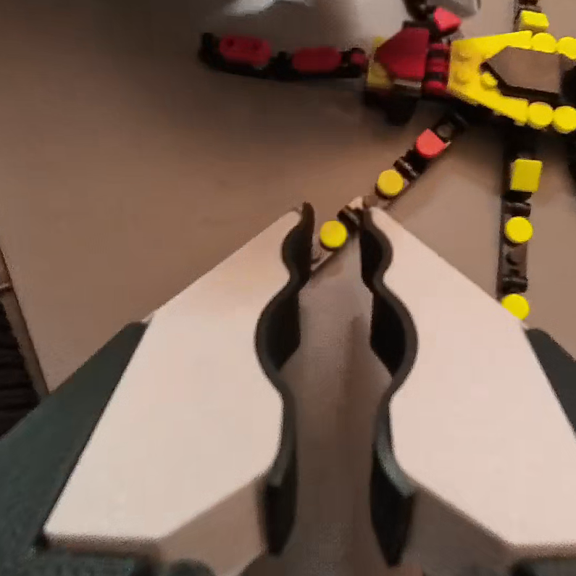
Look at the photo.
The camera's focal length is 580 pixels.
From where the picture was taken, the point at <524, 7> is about 189 mm away.
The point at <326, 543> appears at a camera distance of 160 mm.
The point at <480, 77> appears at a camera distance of 168 mm.
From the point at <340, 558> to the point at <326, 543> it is 5 mm.
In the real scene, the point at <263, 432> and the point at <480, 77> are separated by 137 mm, point to point.
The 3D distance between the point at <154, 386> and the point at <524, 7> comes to 181 mm.
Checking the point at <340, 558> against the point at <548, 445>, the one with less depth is the point at <548, 445>.
